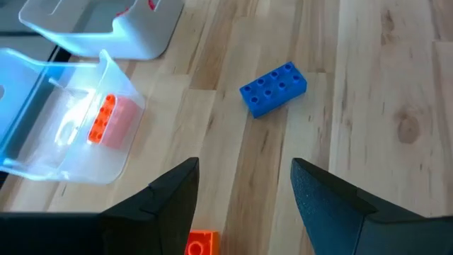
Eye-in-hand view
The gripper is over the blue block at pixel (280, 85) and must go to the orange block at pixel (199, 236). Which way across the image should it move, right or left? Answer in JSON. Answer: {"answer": "left"}
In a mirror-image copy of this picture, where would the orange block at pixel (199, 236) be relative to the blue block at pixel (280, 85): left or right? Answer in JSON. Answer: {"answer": "right"}
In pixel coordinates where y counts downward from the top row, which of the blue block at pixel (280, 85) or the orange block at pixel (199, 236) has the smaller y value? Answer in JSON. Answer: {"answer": "the blue block"}
